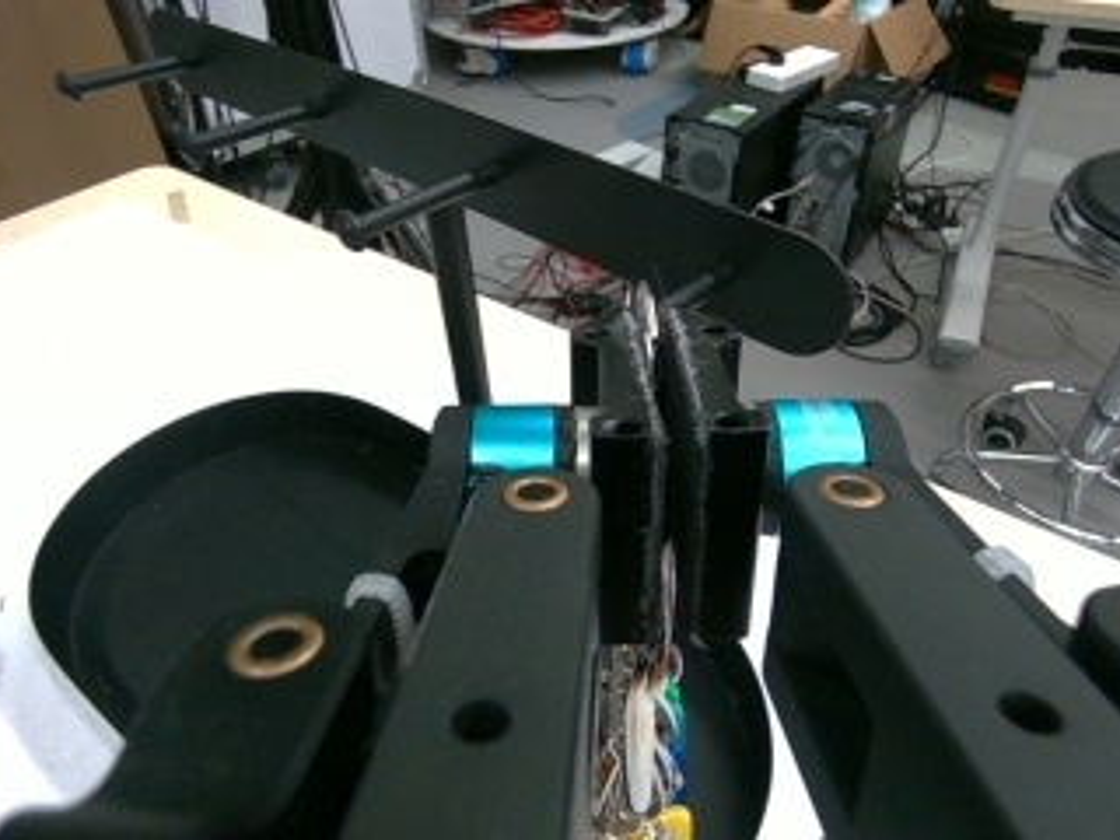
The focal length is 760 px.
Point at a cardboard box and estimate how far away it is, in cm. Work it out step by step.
Location: (894, 43)
Endpoints: (705, 43), (946, 43)
Apparent span = 946 − 705 = 241 px
True span ≈ 71.6 cm
Distance = focal length × true span ÷ apparent span = 760 × 71.6 ÷ 241 = 225.8 cm
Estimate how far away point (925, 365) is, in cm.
142.5
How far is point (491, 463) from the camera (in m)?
0.092
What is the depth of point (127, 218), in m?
0.554
